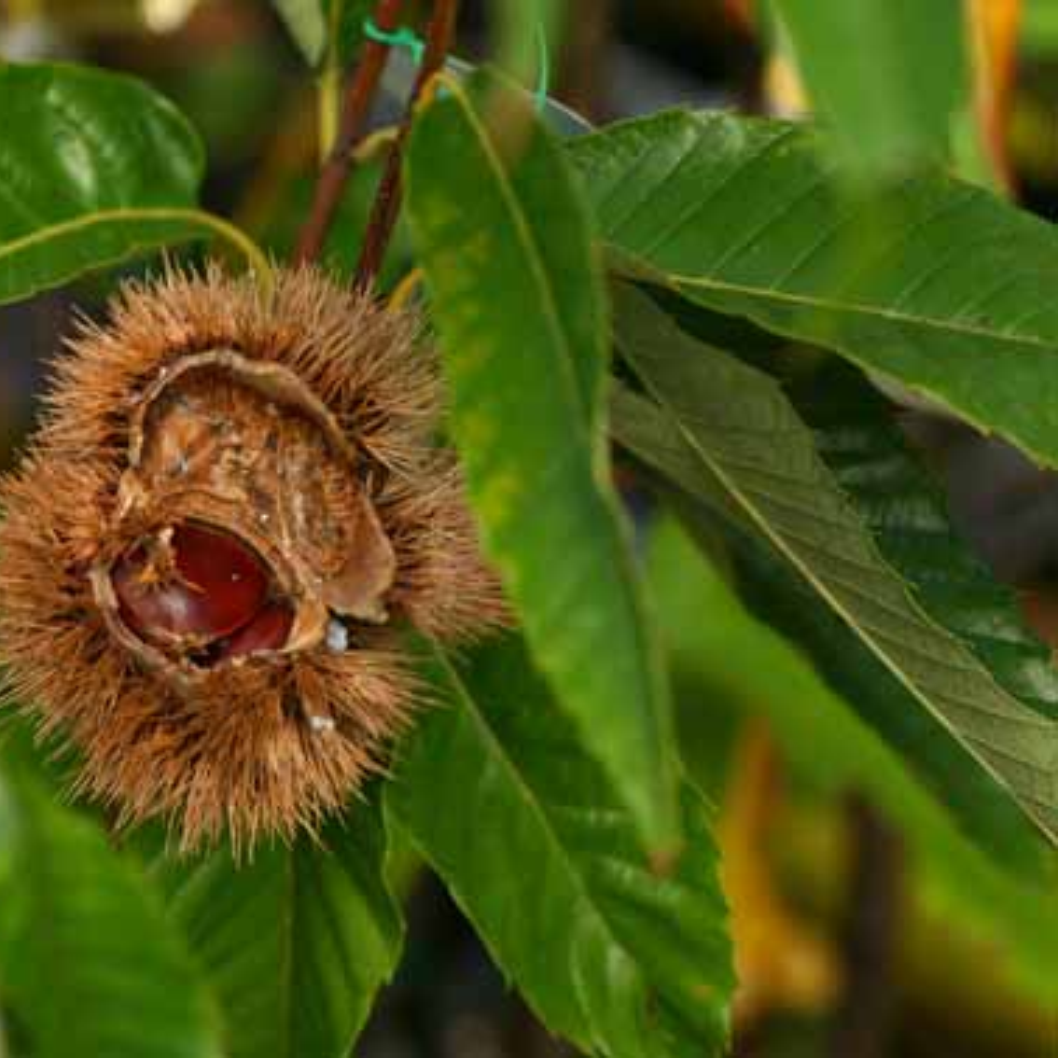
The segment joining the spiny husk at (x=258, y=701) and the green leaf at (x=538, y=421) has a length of 3.4 inches.
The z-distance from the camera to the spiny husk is 20.5 inches.
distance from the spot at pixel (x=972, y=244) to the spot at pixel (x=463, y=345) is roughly 4.1 inches
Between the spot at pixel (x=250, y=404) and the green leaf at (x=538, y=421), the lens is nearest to the green leaf at (x=538, y=421).
